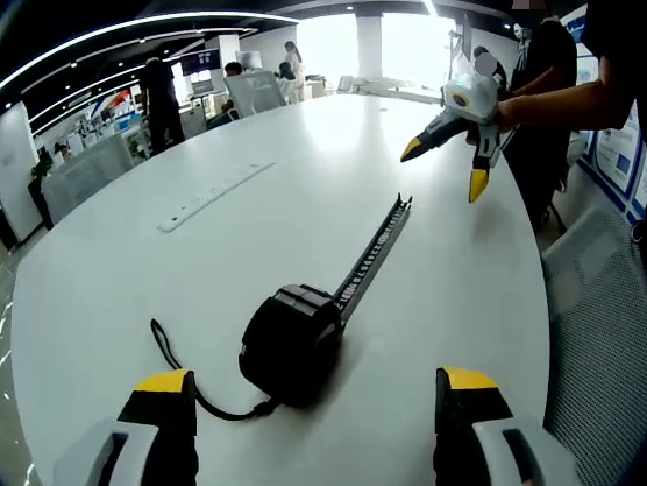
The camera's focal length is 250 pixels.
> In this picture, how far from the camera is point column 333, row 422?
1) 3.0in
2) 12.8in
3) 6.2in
3
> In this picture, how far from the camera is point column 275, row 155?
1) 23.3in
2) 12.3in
1
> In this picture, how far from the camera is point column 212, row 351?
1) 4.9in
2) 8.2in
2
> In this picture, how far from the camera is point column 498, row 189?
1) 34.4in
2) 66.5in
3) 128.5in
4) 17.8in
4
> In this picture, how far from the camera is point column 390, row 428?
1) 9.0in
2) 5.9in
2
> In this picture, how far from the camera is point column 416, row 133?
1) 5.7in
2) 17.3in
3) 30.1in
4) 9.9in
3
